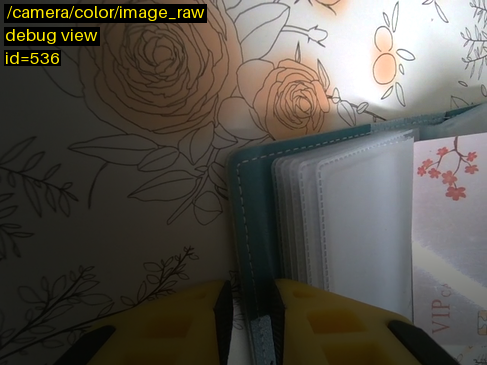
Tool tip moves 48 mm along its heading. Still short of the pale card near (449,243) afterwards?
no
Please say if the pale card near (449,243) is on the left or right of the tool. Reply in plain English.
To bring the tool in line with the pale card near (449,243), nudge it right.
